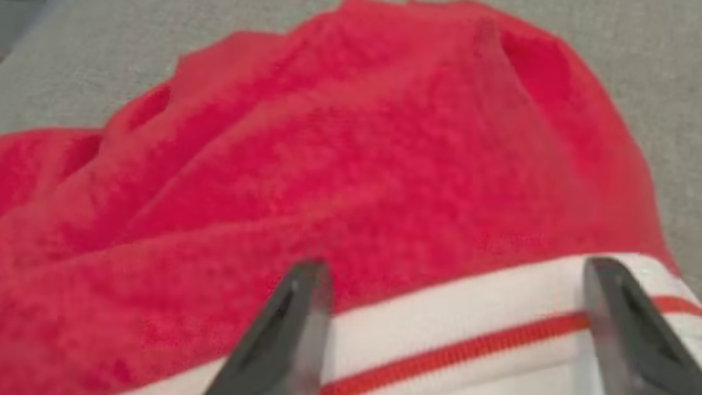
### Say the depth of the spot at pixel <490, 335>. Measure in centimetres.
10.6 centimetres

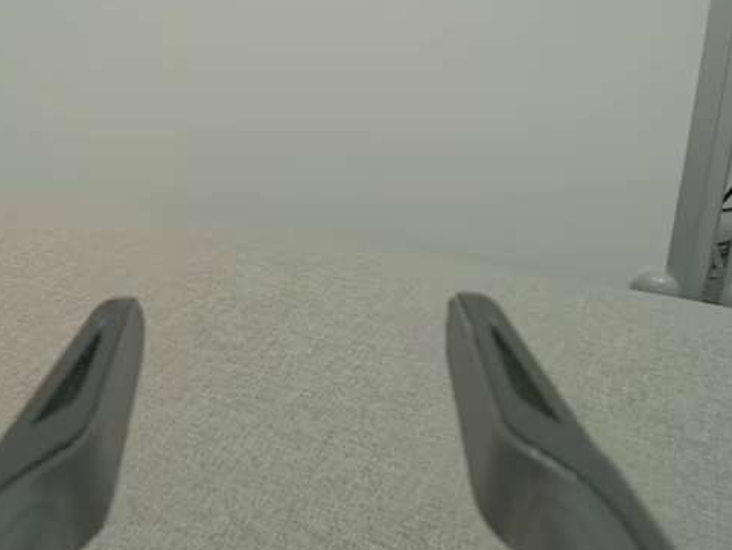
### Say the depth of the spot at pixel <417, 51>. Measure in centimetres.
65.1 centimetres

